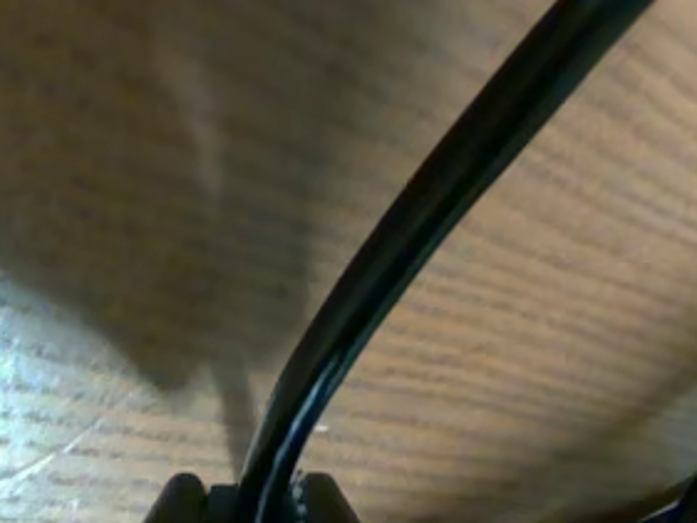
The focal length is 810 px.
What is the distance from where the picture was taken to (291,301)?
104 mm

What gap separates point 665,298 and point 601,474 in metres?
0.045

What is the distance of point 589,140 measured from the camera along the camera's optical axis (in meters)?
0.112

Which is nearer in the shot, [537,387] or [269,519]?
[269,519]

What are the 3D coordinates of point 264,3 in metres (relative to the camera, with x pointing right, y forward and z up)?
(-0.009, 0.079, 0.026)

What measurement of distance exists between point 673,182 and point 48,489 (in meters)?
0.100

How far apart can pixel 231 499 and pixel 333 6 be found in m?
0.059

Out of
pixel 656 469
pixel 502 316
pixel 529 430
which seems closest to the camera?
pixel 502 316

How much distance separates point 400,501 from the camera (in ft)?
0.467

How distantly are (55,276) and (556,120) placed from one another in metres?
0.066

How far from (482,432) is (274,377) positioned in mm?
47

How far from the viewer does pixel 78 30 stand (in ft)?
0.237

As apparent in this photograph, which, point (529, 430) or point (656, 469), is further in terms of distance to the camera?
point (656, 469)

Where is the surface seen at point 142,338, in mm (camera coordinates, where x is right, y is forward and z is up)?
(-25, 96, -9)

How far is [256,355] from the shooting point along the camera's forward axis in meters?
0.106

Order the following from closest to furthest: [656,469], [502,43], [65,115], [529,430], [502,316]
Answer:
[65,115] < [502,43] < [502,316] < [529,430] < [656,469]

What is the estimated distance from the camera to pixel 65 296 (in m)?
0.088

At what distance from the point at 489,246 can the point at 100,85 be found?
6.0cm

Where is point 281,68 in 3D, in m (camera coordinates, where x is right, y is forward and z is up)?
(-0.007, 0.084, 0.020)

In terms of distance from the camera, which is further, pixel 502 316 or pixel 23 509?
pixel 502 316

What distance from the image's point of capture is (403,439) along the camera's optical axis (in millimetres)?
132

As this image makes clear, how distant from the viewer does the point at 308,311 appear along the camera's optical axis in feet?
0.349

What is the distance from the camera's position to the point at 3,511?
0.335ft
